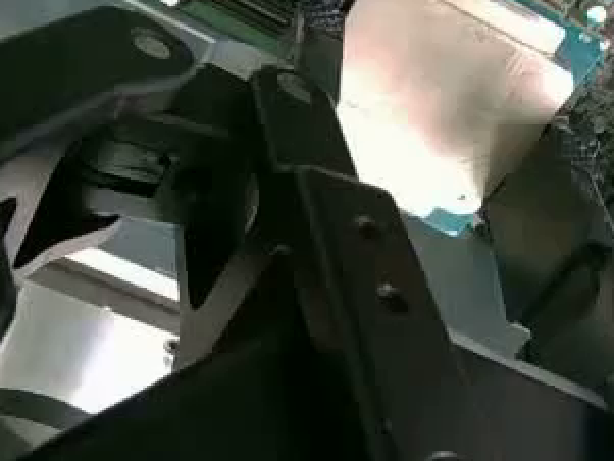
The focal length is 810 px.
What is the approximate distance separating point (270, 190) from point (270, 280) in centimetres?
1.1

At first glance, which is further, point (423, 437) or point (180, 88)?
point (180, 88)

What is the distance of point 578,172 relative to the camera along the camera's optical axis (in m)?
0.137

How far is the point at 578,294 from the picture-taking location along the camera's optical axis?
12.1cm

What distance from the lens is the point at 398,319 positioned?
0.077 m

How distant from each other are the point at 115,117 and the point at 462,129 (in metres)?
0.074

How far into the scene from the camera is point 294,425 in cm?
7.1

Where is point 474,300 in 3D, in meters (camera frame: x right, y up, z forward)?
(0.061, -0.025, 0.296)

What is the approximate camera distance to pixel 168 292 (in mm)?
222

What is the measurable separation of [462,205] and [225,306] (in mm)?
74

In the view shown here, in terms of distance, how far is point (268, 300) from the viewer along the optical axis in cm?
9.2

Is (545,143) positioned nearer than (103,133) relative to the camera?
No

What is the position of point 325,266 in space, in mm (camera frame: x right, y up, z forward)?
(2, -3, 79)

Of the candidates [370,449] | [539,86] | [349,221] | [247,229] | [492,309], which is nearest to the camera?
[370,449]

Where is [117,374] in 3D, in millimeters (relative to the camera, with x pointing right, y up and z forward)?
(-90, -68, 402)

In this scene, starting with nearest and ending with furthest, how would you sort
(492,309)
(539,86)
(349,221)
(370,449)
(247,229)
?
(370,449) → (349,221) → (247,229) → (539,86) → (492,309)

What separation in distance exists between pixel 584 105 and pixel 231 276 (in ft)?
0.918

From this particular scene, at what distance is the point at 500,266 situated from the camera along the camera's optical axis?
0.145m

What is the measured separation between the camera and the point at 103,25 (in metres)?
0.101

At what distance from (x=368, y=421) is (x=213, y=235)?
50 mm

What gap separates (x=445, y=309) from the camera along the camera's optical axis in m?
0.285

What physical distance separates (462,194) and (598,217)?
0.115 ft

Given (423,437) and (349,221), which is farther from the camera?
(349,221)
